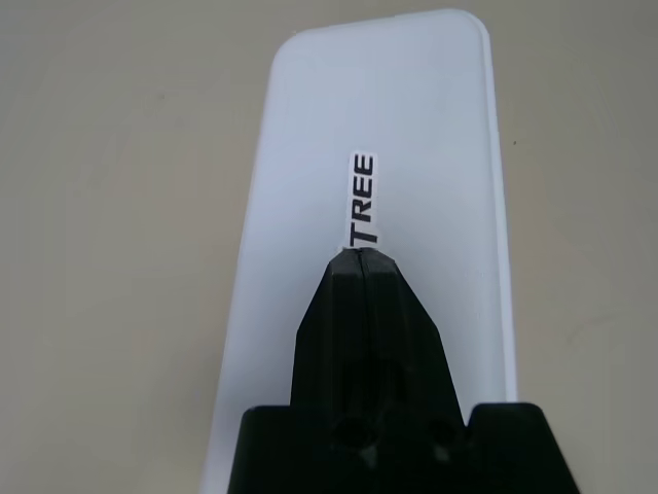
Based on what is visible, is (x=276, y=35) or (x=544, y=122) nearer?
(x=544, y=122)

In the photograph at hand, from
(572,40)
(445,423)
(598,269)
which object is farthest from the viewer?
(572,40)

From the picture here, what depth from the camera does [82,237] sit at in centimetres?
18.0

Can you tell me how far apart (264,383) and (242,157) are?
0.313 ft

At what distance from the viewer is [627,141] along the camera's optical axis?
0.151 metres

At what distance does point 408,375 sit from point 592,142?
13.6 centimetres

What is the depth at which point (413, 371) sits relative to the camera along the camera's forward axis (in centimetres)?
7.1

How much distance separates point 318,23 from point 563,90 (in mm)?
118

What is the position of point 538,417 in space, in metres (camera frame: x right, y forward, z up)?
(0.032, 0.061, -0.025)

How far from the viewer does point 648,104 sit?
0.155 metres

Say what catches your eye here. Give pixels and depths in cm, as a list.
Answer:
- white lid [411,114]: 14.3 cm

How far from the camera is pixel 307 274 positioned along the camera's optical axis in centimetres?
13.2

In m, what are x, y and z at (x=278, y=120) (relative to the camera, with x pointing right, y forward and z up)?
(-0.019, 0.155, 0.049)

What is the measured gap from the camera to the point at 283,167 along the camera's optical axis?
14.8 centimetres

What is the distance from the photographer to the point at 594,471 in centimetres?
11.8

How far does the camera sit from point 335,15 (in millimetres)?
201

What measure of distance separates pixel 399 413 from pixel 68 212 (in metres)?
0.187

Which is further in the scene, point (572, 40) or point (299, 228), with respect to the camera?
point (572, 40)
